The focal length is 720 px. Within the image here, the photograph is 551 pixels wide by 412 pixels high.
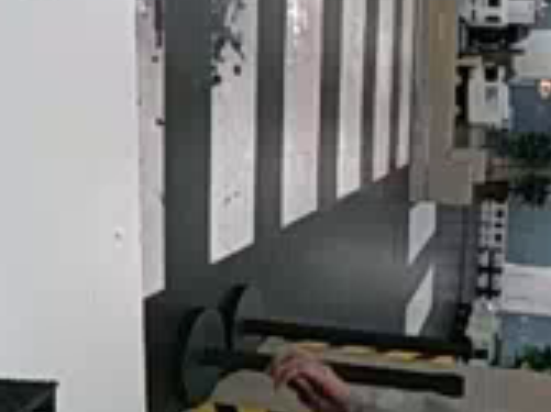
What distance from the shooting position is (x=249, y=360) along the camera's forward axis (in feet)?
7.753

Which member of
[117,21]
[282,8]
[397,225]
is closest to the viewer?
[117,21]

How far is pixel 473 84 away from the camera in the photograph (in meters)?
8.699

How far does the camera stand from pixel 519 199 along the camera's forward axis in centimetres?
1150.8

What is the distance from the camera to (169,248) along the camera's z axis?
2234mm

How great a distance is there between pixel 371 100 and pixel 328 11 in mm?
1188

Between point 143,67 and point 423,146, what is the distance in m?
4.994

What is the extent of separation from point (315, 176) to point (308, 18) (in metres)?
0.792

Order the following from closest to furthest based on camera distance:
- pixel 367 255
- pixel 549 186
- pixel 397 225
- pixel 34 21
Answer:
pixel 34 21, pixel 367 255, pixel 397 225, pixel 549 186

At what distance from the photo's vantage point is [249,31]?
8.807 ft

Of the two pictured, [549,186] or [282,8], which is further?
[549,186]

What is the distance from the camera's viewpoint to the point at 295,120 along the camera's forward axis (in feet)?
10.723

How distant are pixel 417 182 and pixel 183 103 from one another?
4644mm

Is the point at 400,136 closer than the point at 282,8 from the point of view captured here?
No

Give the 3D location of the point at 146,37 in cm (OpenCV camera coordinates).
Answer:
(-35.5, -47.0, 200.4)

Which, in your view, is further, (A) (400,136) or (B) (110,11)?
(A) (400,136)

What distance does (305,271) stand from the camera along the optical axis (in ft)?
11.822

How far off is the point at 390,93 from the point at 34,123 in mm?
5098

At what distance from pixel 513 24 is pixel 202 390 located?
8684 mm

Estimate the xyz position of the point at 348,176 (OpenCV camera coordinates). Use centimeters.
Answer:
(44.0, -18.0, 427.9)

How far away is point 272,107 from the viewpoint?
2976 millimetres

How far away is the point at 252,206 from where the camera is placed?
287.3cm

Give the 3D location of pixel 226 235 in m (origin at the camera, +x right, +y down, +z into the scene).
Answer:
(-0.175, 0.106, 2.632)
